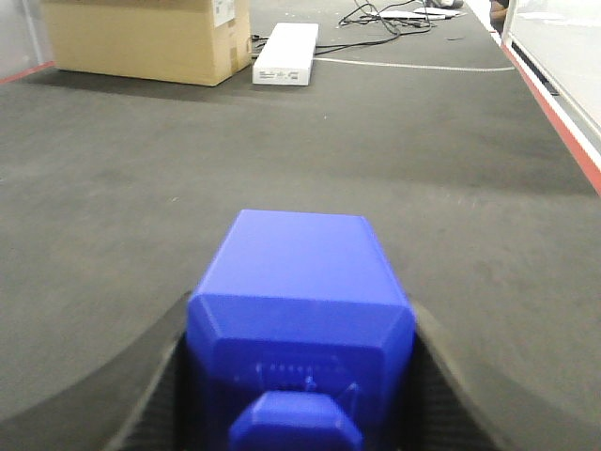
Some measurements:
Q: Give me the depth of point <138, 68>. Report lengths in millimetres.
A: Estimated at 1170 millimetres.
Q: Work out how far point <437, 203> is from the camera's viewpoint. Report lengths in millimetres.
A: Roughly 675 millimetres.
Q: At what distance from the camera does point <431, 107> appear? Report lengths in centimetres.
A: Depth: 104.0 centimetres.
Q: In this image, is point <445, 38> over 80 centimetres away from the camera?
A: yes
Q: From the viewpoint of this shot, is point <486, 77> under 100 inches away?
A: yes
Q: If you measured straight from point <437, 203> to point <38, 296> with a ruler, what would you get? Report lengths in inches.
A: 20.4 inches
